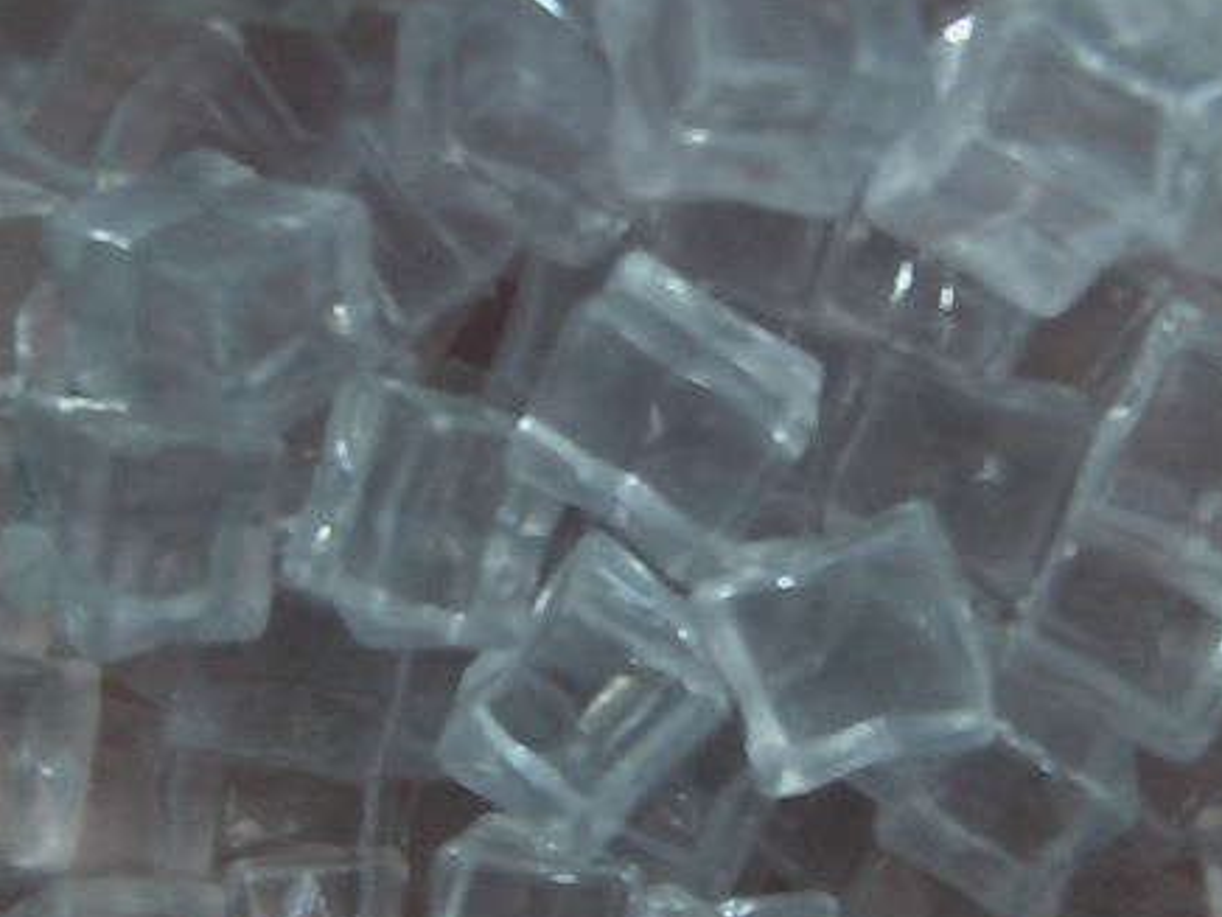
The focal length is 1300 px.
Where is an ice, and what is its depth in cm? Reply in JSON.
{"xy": [845, 643], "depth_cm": 14.0}
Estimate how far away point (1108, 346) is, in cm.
14.1
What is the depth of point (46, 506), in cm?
14.0
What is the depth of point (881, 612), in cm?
13.9
